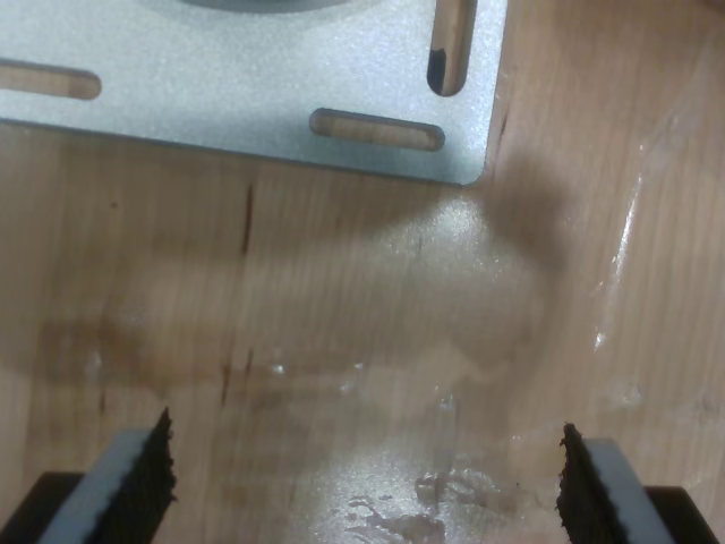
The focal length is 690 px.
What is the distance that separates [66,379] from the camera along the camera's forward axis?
6.07 inches

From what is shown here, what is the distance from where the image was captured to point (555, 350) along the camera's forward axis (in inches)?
6.65

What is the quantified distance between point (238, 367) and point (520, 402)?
69mm

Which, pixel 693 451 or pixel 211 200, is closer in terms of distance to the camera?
pixel 211 200

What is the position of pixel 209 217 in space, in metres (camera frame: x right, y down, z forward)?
(-0.036, -0.012, 0.153)

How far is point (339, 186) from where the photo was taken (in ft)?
0.513

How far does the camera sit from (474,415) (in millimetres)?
168

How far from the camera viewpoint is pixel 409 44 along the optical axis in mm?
149

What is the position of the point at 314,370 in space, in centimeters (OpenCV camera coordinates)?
(-1.3, 2.4, 16.2)

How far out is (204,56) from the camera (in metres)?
0.143

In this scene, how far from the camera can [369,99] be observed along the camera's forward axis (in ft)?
0.490

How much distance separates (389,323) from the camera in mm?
163

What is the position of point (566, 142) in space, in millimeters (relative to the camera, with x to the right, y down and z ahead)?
(46, -30, 163)

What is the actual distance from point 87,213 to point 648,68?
132mm

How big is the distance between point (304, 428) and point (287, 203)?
0.053m

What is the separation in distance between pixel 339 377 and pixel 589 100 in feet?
0.287

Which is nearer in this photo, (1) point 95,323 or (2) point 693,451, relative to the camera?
(1) point 95,323

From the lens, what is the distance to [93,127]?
14.1 centimetres

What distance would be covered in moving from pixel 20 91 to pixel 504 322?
0.381 feet

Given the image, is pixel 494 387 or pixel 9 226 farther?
pixel 494 387

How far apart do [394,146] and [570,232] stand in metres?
0.048
